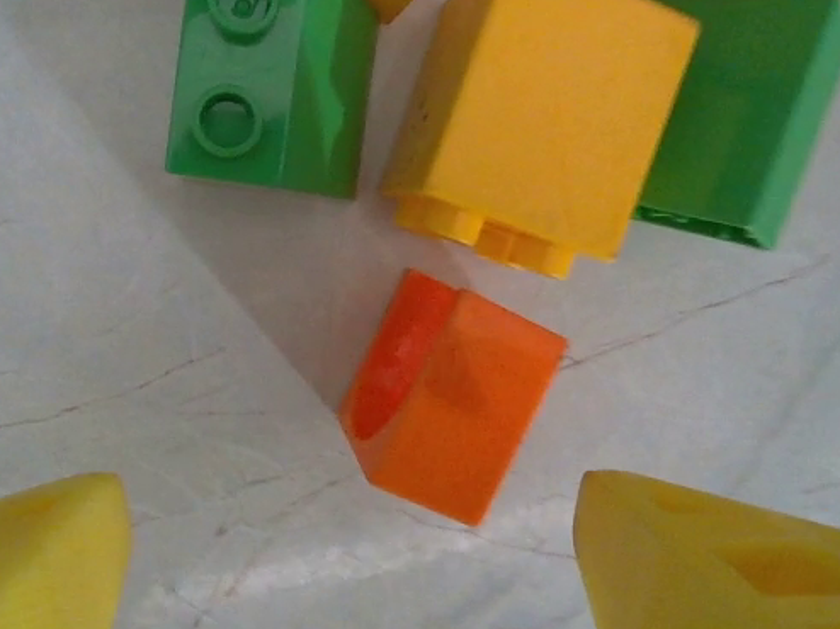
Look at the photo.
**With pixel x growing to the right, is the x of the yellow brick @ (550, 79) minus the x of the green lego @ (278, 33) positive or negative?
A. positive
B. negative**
A. positive

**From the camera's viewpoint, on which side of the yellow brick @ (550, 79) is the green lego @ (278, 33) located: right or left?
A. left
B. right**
A. left

